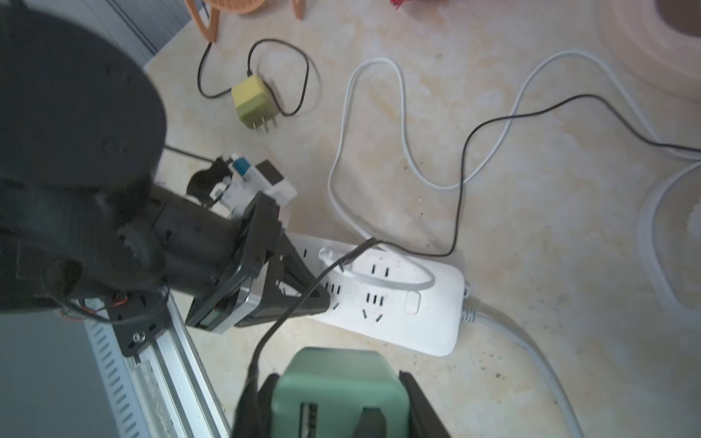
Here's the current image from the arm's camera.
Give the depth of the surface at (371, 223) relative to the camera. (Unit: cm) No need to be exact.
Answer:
27cm
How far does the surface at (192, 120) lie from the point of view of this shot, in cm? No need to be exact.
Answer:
35cm
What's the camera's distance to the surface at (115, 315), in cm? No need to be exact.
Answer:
29cm
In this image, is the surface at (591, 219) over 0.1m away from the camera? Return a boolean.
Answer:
true
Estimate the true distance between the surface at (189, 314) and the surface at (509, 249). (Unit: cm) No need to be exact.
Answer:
27cm
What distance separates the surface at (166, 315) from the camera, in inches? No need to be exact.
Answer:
11in
